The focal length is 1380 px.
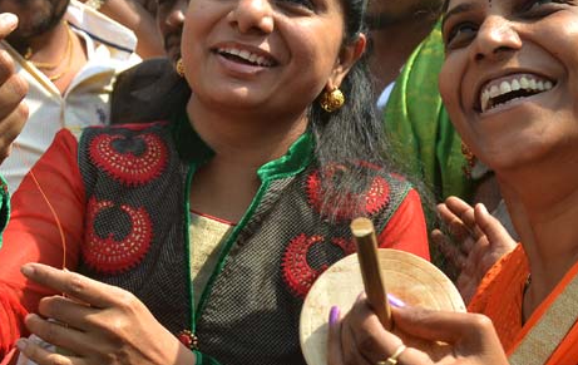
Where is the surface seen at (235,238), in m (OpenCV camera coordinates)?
(-0.10, 0.11, 2.58)

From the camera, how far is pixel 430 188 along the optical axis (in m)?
3.29

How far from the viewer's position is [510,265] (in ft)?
8.22

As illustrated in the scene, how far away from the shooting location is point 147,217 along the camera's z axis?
259 centimetres

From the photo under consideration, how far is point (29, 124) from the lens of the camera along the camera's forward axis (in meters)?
3.89

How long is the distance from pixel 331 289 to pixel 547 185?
1.53ft

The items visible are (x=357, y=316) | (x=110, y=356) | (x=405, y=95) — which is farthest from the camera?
(x=405, y=95)

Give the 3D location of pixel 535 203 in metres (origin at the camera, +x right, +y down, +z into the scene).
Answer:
(0.41, 0.04, 2.31)

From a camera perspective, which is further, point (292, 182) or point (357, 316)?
point (292, 182)

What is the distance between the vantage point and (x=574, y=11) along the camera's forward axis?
7.38 feet

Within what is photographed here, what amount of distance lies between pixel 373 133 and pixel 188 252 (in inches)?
20.4

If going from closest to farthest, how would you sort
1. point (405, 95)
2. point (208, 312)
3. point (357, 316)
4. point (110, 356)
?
point (357, 316), point (110, 356), point (208, 312), point (405, 95)

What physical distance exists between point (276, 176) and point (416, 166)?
79cm

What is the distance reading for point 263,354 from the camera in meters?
2.51

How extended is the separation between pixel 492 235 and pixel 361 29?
19.7 inches

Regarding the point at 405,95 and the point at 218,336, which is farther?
the point at 405,95

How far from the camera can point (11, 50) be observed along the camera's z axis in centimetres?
372

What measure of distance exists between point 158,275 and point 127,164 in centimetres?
24

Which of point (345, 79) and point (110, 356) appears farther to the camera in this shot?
point (345, 79)

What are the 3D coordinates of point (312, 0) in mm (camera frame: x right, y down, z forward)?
(47, -357, 2707)

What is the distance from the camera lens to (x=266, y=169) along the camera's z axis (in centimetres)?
266

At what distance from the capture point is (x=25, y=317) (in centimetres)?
238

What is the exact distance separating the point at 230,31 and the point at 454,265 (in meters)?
0.74
